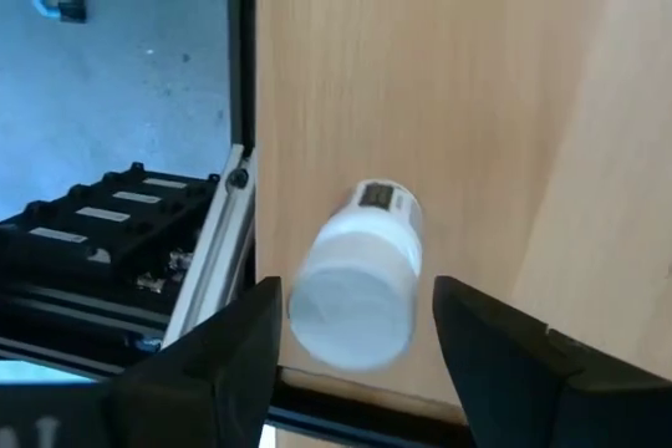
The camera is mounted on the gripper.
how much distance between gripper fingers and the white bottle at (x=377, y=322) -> 3.8cm
